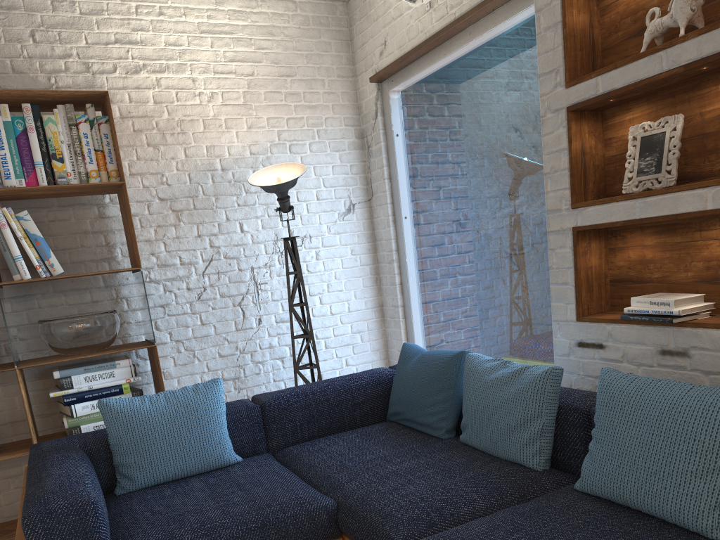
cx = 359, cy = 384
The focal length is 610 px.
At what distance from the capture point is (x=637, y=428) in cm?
178

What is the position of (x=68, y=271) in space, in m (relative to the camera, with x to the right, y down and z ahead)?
(-1.60, -0.62, 3.37)

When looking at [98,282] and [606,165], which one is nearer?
[606,165]

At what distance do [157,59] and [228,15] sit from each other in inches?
20.0

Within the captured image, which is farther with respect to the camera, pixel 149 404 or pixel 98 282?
pixel 98 282

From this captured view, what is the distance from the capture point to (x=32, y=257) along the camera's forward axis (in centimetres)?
298

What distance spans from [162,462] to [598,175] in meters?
2.10

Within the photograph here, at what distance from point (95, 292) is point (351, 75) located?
212cm

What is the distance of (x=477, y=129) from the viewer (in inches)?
125

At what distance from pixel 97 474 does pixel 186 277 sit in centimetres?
146

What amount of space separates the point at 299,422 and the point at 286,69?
2255 millimetres

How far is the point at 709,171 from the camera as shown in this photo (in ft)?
6.72

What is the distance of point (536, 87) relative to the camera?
2.77 meters

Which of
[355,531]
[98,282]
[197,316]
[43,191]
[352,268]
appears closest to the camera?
[355,531]

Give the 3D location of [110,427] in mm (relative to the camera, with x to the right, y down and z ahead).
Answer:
(-1030, 180, 2526)

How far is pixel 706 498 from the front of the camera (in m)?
1.59

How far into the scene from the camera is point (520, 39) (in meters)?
2.80

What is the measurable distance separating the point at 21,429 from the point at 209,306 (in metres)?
1.25

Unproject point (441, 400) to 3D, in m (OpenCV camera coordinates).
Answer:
(0.36, 0.07, 2.73)

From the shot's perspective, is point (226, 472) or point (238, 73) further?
point (238, 73)

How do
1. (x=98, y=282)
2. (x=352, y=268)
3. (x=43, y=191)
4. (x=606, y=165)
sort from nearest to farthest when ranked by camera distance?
(x=606, y=165)
(x=43, y=191)
(x=98, y=282)
(x=352, y=268)

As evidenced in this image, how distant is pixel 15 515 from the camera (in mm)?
3404

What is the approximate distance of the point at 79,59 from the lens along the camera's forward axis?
326 centimetres
